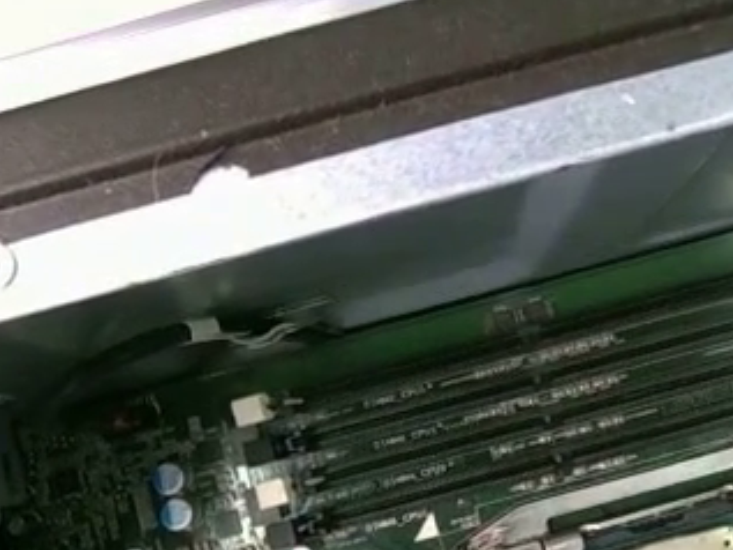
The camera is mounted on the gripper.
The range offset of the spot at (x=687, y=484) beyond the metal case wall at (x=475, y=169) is 13.2cm.
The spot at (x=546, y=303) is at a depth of 22.9cm.
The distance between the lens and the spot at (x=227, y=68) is 8.8cm.
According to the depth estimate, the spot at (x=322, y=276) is 17.3cm from the camera.
